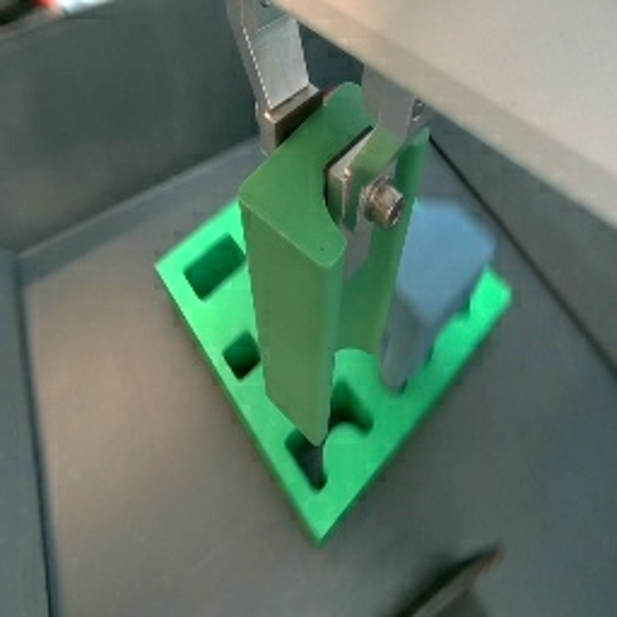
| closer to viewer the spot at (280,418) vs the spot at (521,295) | the spot at (280,418) |
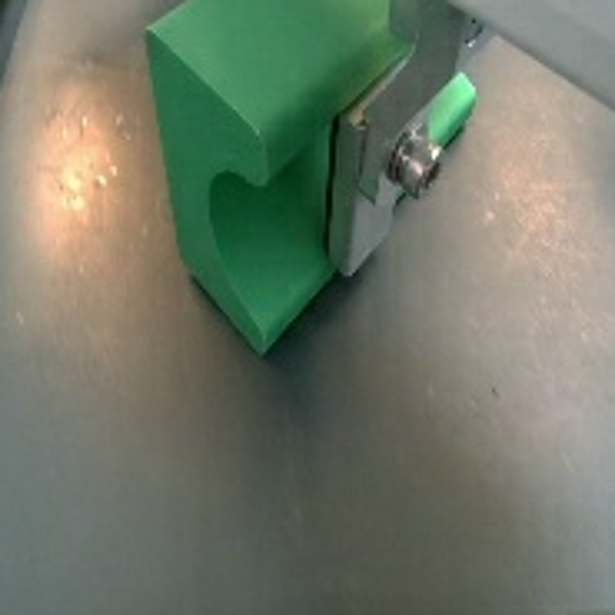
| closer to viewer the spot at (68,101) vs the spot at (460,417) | the spot at (460,417) |
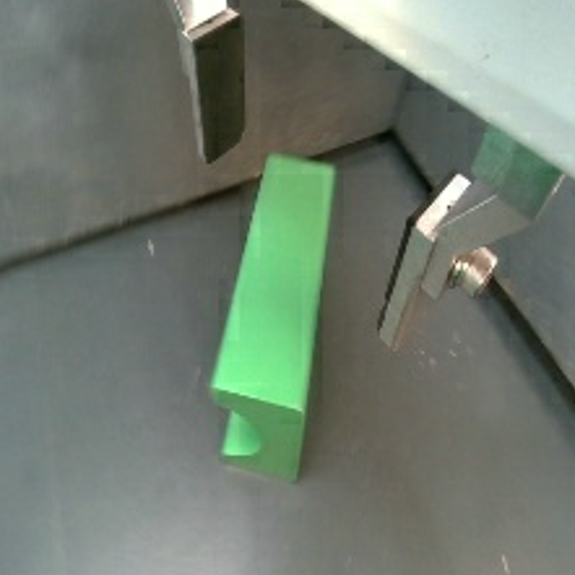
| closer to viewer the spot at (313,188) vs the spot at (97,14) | the spot at (313,188) |
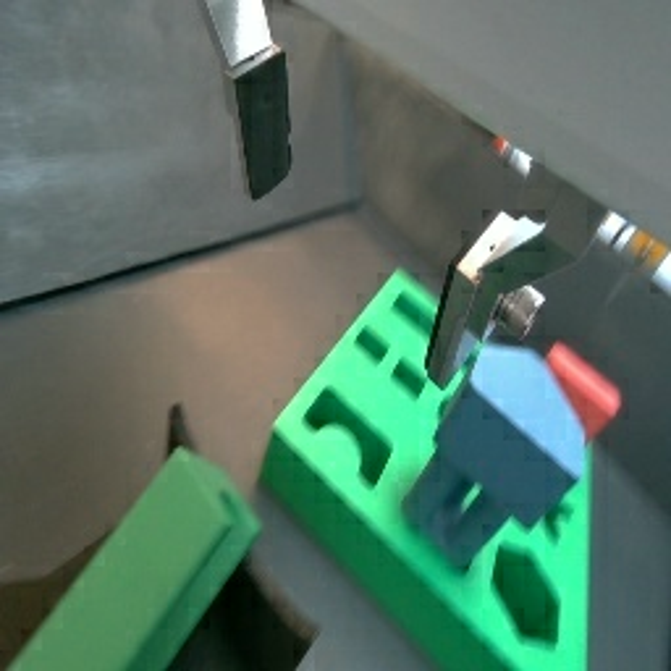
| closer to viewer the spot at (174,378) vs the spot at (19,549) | the spot at (19,549) |
